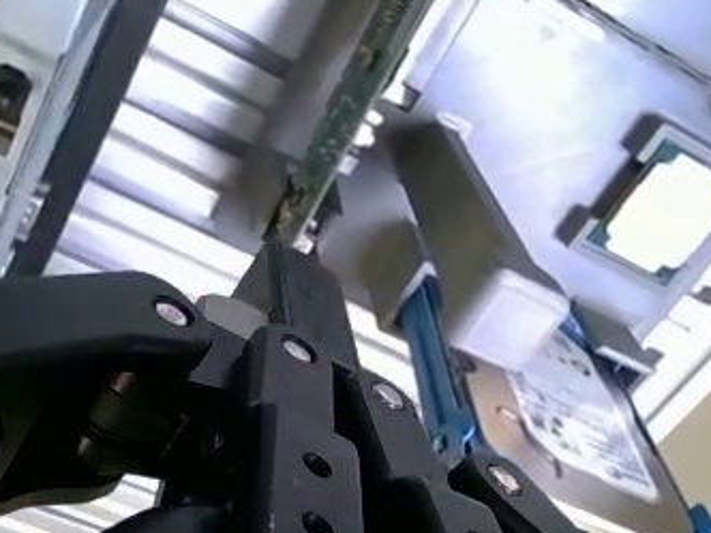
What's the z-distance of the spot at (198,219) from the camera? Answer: 37.8 cm
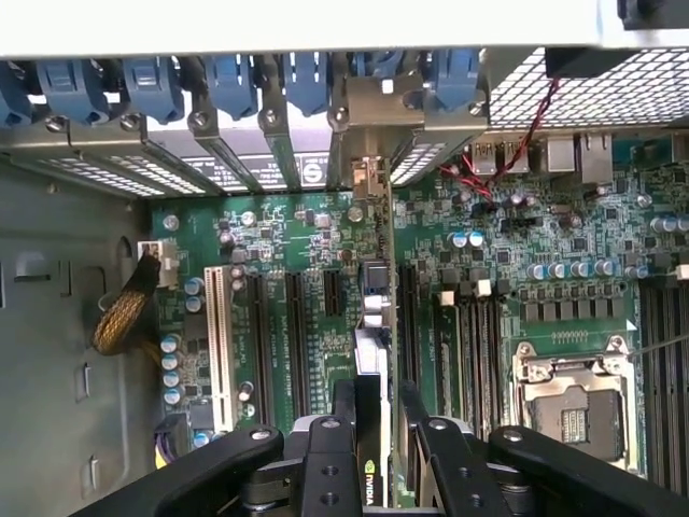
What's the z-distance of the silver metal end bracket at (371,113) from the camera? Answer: 12.4 cm
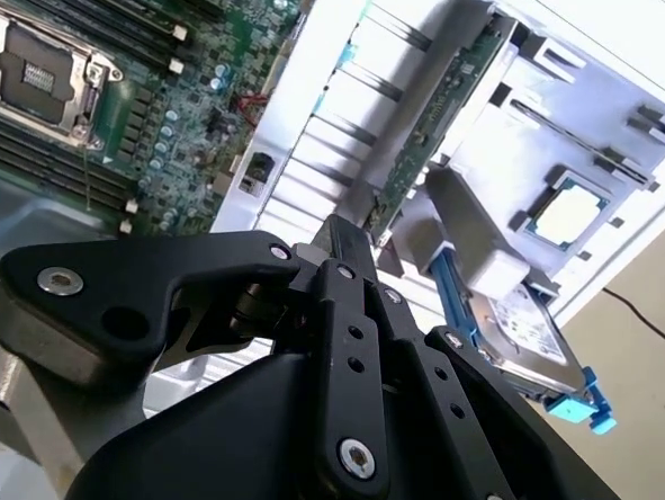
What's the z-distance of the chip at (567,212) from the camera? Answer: 37.0 cm
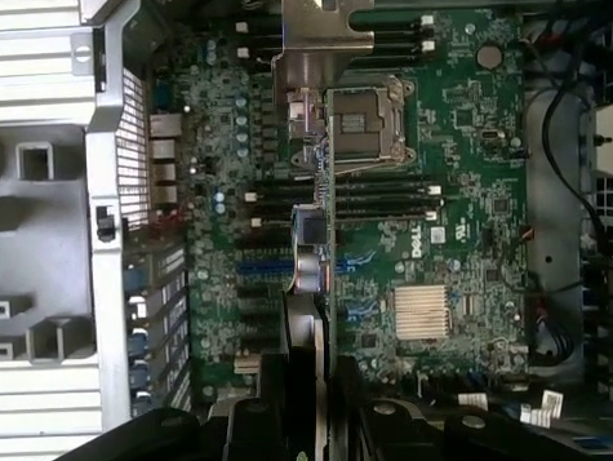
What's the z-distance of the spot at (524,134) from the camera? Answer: 42.5 cm
